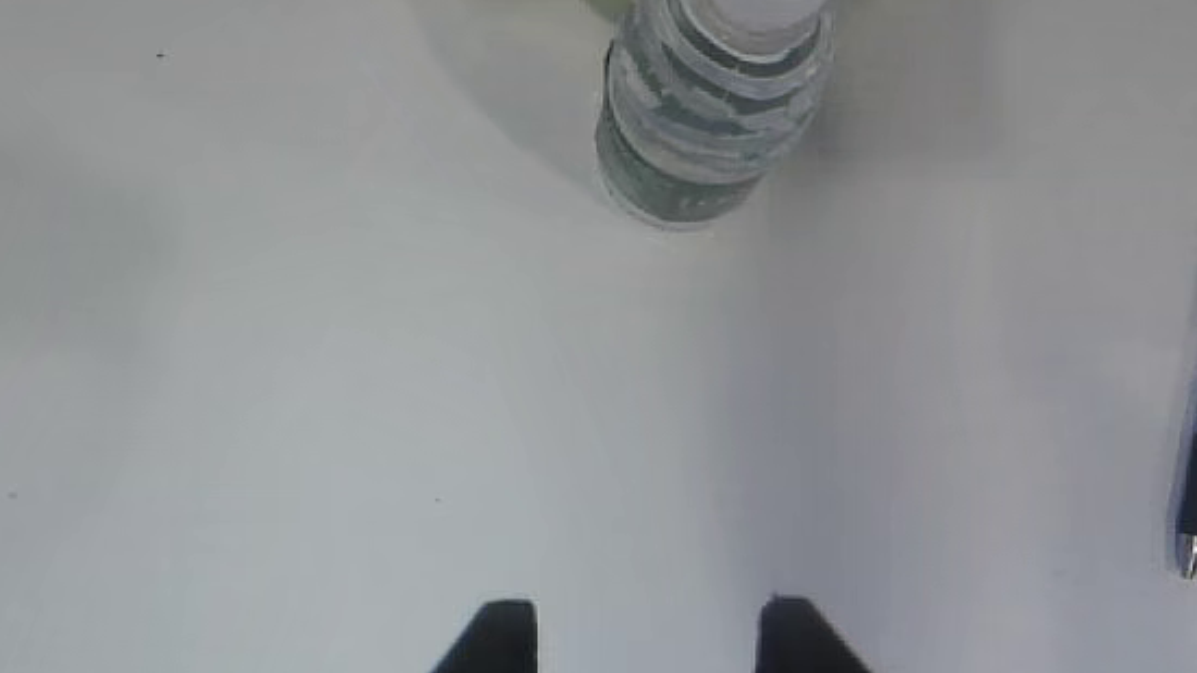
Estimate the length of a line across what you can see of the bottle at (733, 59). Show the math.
Real span ≈ 5.9 cm
Endpoints: (617, 31), (824, 82)
Span in pixels = √((824 - 617)² + (82 - 31)²) = 213 px
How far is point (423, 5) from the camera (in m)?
0.394
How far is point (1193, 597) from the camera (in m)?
0.406
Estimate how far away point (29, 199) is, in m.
0.381
